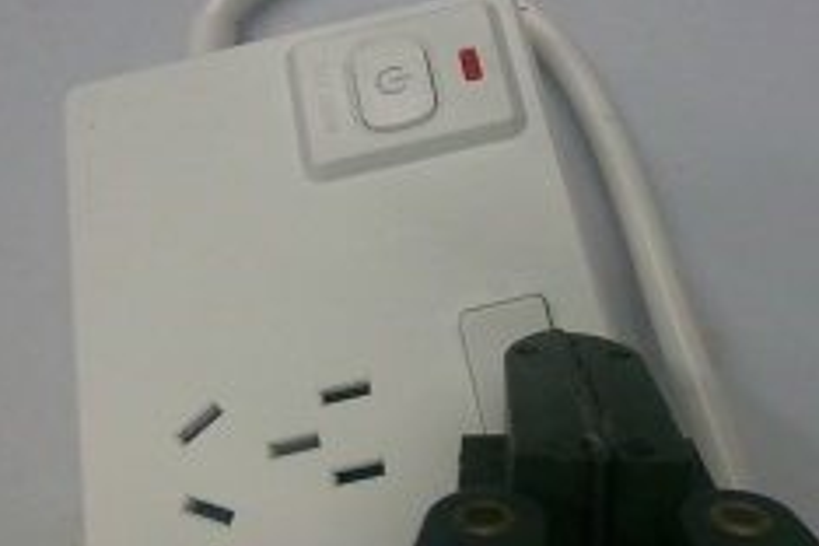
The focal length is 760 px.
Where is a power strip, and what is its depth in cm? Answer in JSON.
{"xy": [327, 239], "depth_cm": 12.5}
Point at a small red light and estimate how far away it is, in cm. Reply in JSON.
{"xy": [467, 54], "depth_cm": 13.2}
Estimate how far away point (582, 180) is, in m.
0.152
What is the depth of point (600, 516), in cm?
7.7
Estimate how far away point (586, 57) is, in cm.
15.6
